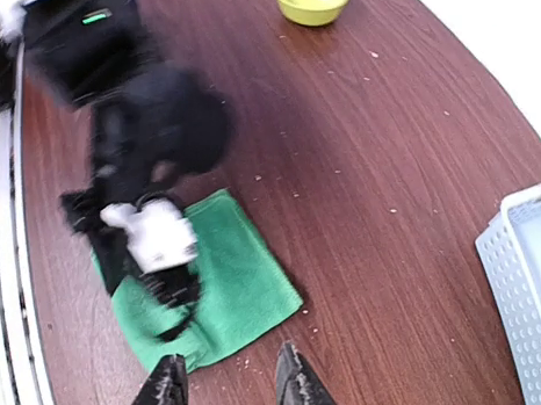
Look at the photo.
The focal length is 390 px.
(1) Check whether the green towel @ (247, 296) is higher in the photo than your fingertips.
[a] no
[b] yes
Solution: b
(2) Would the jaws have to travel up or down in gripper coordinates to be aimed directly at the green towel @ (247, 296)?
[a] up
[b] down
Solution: b
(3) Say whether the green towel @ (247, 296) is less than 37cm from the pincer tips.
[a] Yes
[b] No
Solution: a
